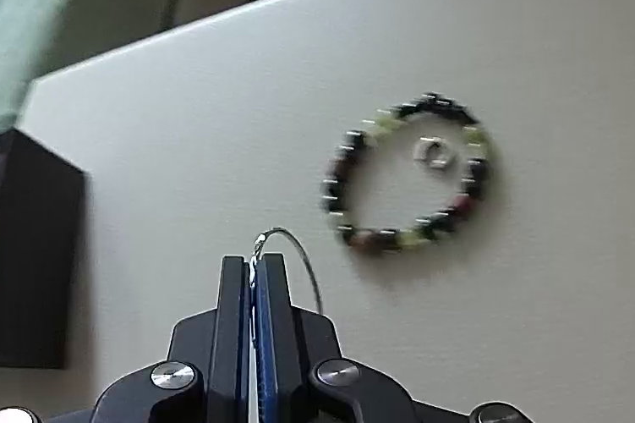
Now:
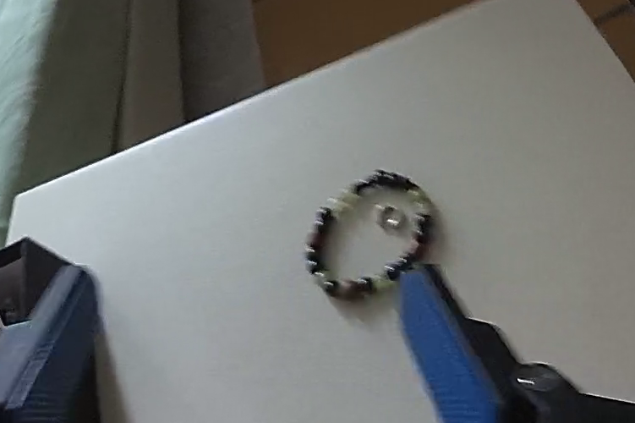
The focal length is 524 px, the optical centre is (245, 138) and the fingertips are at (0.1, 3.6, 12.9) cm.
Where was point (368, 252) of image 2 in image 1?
[401, 196]
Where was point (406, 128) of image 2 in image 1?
[471, 46]
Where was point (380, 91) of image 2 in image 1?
out of view
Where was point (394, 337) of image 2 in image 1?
[413, 308]
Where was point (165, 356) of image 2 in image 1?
[146, 283]
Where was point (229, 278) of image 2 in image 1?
[231, 201]
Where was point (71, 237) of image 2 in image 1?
[73, 132]
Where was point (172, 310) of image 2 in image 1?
[164, 230]
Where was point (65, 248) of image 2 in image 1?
[63, 144]
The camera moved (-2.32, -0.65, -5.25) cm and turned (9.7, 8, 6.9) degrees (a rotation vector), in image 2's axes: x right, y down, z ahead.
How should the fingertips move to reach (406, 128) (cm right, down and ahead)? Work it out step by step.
Same point in image 1: (471, 46)
Lens distortion: too large to triangulate
Depth by eye ≈ 26.4 cm
Right of the camera ≈ 8.4 cm
Down from the camera ≈ -0.6 cm
Offset = (right, down, depth) - fingertips = (8.4, -0.6, 26.4) - (0.1, 3.6, 12.9) = (8.3, -4.2, 13.5) cm
Between the fingers? no
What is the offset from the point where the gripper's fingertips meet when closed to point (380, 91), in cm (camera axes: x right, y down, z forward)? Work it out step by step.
Same point in image 1: out of view, so can't triangulate
Depth by eye ≈ 28.5 cm
Right of the camera ≈ 7.6 cm
Down from the camera ≈ -2.6 cm
Offset = (right, down, depth) - fingertips = (7.6, -2.6, 28.5) - (0.1, 3.6, 12.9) = (7.5, -6.2, 15.6) cm
Between the fingers? no
